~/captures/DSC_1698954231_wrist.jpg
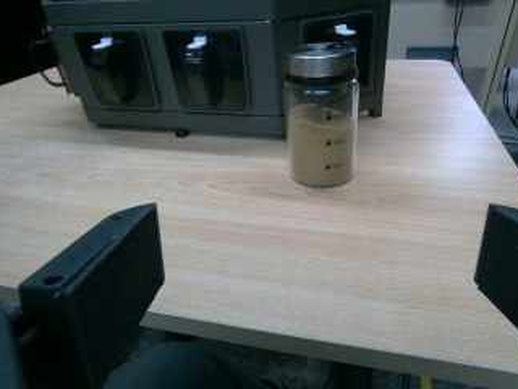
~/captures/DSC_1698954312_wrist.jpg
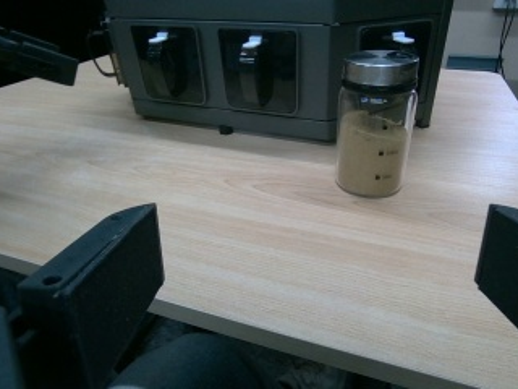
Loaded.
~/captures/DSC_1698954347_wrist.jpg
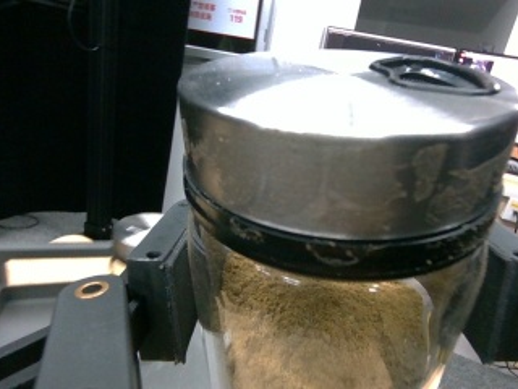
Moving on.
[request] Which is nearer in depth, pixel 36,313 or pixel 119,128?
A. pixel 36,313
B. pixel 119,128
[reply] A
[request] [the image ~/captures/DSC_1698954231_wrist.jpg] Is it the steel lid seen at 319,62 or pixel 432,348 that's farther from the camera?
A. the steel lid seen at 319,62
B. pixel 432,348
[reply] A
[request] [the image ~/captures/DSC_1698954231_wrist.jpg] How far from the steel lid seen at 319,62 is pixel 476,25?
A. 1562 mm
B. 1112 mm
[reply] A
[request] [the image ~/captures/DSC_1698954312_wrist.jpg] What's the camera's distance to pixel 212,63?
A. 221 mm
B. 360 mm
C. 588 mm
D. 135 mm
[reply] B
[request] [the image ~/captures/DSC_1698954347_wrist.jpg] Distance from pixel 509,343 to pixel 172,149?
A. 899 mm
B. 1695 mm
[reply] B
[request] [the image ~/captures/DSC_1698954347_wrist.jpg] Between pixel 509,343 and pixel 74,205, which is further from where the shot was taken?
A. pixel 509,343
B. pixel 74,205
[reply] B
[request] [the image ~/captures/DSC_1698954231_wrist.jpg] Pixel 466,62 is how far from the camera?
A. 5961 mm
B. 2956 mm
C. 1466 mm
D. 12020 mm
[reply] C
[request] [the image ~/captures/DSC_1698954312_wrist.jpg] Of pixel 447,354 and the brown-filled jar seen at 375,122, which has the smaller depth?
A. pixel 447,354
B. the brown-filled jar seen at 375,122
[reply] A
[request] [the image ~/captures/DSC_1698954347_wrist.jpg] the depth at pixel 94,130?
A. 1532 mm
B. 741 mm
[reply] A
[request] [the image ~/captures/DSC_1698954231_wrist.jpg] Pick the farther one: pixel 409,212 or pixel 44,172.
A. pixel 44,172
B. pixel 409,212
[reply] A
